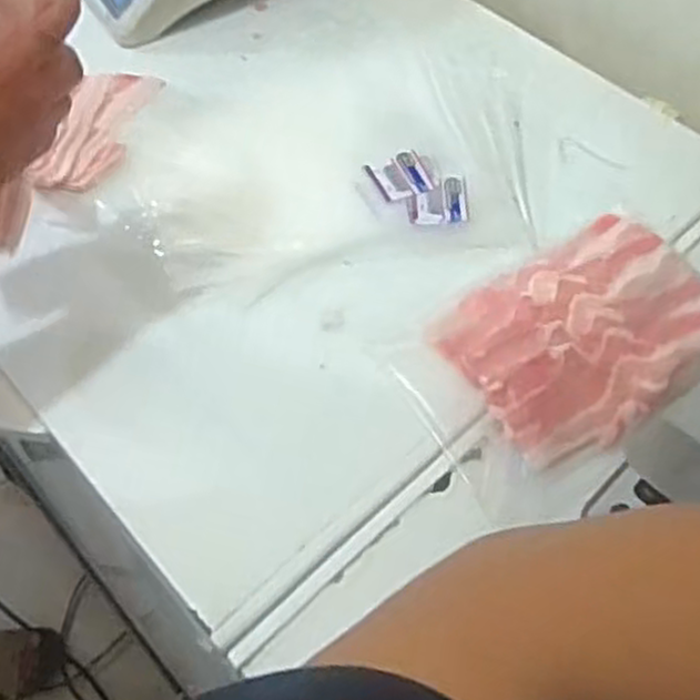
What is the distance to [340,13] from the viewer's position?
89.8 cm

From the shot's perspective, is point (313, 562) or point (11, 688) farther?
point (11, 688)

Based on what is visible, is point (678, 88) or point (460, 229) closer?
point (460, 229)

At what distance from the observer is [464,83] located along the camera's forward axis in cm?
85.4

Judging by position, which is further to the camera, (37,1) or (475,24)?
(475,24)

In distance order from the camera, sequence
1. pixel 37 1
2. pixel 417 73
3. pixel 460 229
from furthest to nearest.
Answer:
pixel 417 73
pixel 460 229
pixel 37 1

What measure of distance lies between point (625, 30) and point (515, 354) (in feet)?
1.550

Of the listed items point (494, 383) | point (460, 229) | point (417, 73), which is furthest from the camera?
point (417, 73)

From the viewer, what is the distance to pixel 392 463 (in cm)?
66.0

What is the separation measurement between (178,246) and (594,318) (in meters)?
0.352

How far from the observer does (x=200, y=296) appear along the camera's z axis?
705 mm

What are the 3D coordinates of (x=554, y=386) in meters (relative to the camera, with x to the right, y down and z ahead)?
(0.152, 0.025, 0.662)

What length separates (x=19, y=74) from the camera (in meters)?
0.544

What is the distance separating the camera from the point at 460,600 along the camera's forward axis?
0.298 metres

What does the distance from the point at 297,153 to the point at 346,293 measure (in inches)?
6.50

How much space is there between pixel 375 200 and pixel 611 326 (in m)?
0.231

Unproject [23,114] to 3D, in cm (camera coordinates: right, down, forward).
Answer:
(-22.7, -16.4, 56.3)

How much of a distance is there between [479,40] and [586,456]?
1.565ft

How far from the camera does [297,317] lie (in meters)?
0.707

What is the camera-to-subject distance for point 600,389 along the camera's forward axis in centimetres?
66.7

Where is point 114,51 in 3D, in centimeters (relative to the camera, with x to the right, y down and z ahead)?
(-25.3, -32.1, 86.9)

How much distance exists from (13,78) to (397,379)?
0.361 meters

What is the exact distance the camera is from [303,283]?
2.377 feet
